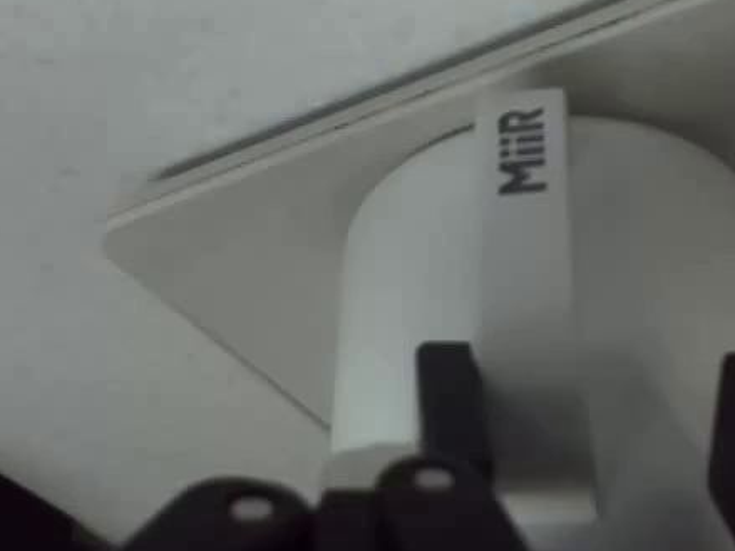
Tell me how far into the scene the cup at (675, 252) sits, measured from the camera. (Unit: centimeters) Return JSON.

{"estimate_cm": 20.1}

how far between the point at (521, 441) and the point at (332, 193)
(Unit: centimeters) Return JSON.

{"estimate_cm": 9.4}

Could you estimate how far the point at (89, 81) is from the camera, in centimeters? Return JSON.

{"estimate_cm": 25.5}

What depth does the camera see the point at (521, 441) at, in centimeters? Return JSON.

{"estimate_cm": 16.5}

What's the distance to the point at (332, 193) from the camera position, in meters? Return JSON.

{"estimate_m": 0.246}

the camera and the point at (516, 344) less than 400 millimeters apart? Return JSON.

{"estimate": true}

